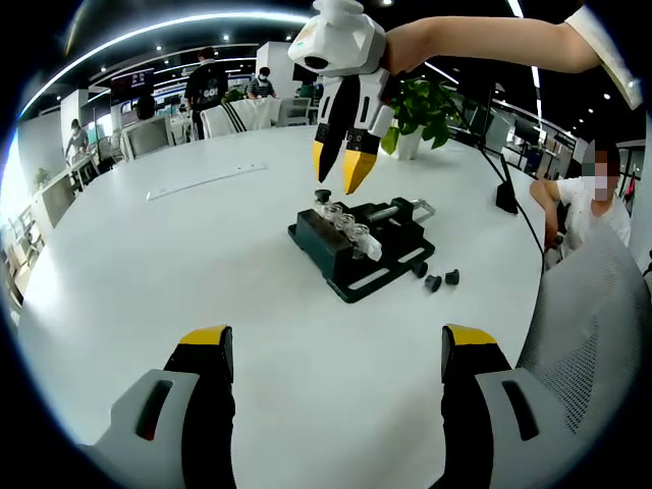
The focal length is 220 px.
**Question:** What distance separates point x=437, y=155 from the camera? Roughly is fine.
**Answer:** 0.85 m

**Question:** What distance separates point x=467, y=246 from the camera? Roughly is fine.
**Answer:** 0.29 m

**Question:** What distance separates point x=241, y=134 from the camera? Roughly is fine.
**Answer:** 0.88 m

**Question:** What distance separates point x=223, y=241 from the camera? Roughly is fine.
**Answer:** 0.26 m

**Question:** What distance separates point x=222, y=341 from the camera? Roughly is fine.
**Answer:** 0.08 m

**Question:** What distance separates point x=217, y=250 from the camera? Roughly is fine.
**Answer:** 0.24 m

